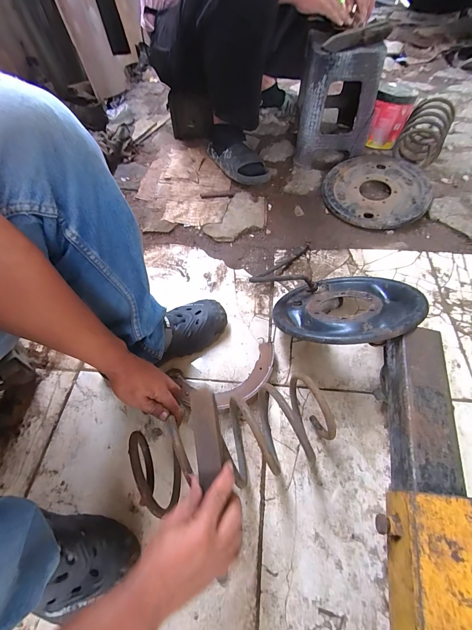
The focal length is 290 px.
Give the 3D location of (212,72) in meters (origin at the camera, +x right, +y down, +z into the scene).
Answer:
(-0.062, -0.634, 0.748)

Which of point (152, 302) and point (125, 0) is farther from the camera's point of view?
point (125, 0)

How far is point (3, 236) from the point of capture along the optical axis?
0.854 feet

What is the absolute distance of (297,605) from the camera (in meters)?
0.397

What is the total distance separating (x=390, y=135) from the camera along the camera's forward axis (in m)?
0.941

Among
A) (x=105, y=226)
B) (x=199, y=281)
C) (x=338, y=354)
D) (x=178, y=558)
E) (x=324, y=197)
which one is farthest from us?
(x=324, y=197)

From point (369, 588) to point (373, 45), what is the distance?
1144 millimetres

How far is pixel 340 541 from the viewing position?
0.433 metres

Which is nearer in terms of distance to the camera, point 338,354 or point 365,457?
point 365,457

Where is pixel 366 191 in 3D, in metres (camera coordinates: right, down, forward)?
(0.404, -0.382, 0.880)

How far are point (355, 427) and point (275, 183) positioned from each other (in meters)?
0.784

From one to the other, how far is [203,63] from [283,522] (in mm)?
1028

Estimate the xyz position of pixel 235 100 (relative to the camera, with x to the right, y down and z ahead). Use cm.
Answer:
(-0.1, -60.5, 80.6)

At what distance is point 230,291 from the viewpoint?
0.719m

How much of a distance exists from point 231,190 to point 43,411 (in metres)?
0.792

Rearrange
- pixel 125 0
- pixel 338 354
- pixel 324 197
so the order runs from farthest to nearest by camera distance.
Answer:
1. pixel 125 0
2. pixel 324 197
3. pixel 338 354

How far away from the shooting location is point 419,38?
1.676 metres

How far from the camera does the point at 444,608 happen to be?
0.273 metres

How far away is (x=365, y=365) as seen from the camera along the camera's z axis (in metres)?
0.588

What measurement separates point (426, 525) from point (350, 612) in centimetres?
20.3

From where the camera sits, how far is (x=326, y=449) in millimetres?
505

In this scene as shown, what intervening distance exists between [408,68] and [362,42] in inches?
38.66
